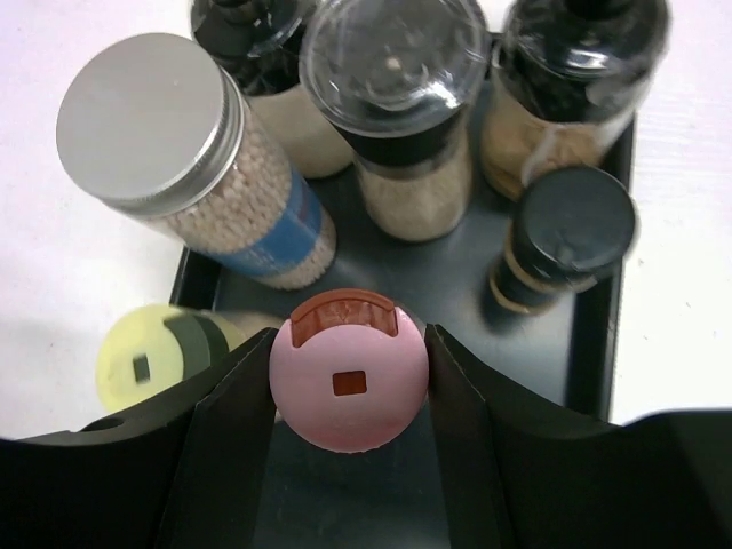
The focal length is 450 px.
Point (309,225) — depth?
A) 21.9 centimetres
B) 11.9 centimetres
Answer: A
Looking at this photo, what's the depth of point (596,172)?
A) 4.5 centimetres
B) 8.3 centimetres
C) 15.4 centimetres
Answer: C
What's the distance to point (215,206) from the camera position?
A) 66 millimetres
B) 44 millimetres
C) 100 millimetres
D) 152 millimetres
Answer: D
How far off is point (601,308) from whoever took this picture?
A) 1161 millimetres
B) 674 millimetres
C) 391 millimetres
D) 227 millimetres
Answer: D
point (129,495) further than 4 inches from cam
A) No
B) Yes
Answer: A
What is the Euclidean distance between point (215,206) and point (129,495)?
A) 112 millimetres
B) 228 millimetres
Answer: A
